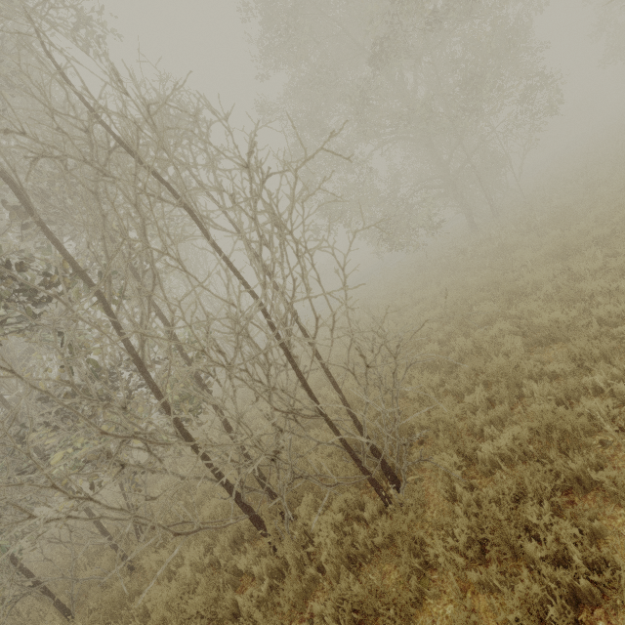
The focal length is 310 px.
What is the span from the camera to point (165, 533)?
6.85 meters

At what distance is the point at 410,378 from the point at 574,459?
3.54 metres

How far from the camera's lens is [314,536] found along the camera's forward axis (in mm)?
4512

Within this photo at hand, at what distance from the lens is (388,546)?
4008 millimetres

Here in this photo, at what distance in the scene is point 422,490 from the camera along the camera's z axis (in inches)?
171

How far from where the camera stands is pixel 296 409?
3.94 meters

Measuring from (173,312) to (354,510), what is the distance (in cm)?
394

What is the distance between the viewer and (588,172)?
44.2 feet

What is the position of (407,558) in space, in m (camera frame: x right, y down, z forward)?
(1.08, 2.78, 3.53)

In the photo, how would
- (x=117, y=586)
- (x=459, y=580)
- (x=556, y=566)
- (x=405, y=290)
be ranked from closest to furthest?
1. (x=556, y=566)
2. (x=459, y=580)
3. (x=117, y=586)
4. (x=405, y=290)

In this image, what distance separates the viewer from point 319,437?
21.9 feet

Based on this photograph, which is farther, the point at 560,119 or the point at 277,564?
the point at 560,119

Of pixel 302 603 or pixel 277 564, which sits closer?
pixel 302 603

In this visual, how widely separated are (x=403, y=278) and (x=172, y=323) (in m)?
14.1

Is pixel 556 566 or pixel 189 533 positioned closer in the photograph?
pixel 556 566

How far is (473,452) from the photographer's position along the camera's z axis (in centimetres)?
437

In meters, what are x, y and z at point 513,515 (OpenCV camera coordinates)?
(2.04, 2.06, 3.18)

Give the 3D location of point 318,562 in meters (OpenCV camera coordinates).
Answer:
(0.08, 3.34, 4.17)

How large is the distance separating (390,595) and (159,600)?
3.59 metres

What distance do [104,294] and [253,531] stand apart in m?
4.66

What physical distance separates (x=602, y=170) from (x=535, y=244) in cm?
576

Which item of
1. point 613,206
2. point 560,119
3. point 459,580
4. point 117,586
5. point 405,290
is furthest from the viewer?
point 560,119

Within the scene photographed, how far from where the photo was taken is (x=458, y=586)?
10.6 ft
